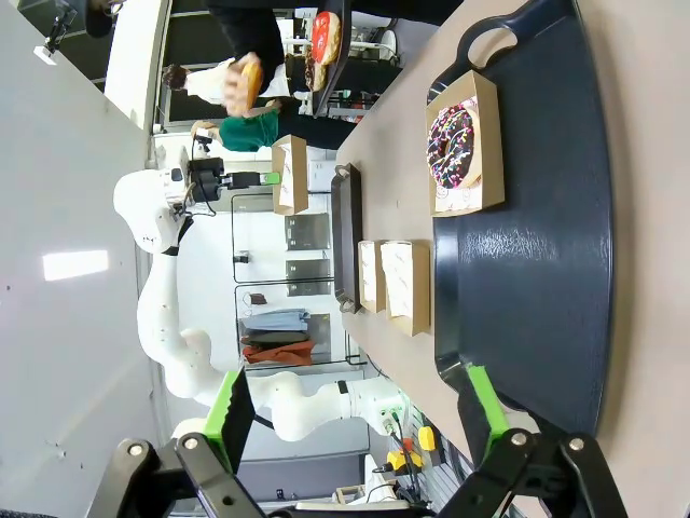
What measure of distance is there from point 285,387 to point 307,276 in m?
3.56

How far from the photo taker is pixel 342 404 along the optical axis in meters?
1.09

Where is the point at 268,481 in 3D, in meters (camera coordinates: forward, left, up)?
(4.567, 1.068, -2.815)

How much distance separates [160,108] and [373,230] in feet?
15.50

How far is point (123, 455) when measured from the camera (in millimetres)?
86

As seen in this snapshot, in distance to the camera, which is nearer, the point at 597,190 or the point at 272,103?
the point at 597,190

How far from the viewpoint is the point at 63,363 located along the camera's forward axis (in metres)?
2.20

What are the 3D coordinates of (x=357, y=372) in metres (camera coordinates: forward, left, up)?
(4.721, -0.092, -1.291)

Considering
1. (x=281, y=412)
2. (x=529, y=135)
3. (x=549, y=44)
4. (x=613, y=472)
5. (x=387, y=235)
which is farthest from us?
(x=281, y=412)

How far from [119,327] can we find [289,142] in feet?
11.38

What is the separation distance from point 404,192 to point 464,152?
11.12 inches

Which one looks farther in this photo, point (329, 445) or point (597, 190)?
point (329, 445)

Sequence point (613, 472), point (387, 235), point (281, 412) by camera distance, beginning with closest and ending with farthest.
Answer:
1. point (613, 472)
2. point (387, 235)
3. point (281, 412)

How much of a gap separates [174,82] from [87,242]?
149.2 cm

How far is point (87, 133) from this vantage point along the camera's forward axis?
263.8cm

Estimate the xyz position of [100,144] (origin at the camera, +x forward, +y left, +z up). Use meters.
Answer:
(2.918, 2.254, 1.123)

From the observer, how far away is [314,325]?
15.346ft

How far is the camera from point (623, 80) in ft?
0.67

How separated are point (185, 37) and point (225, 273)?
3.07 metres

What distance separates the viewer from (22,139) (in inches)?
67.45

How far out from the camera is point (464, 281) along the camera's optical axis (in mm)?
463

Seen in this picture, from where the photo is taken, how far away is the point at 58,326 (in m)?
2.20

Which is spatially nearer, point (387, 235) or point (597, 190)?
point (597, 190)
